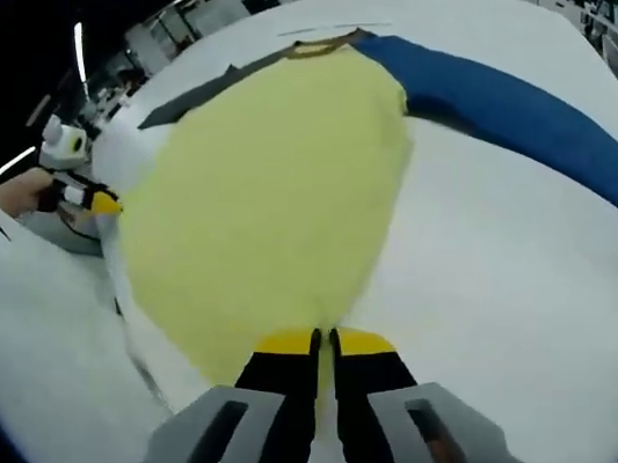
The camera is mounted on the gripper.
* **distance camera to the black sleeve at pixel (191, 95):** 0.42 metres
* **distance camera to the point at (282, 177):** 0.18 metres
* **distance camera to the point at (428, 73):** 0.18 metres
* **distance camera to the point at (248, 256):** 0.16 metres
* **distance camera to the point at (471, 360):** 0.08 metres
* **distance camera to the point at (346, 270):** 0.13 metres
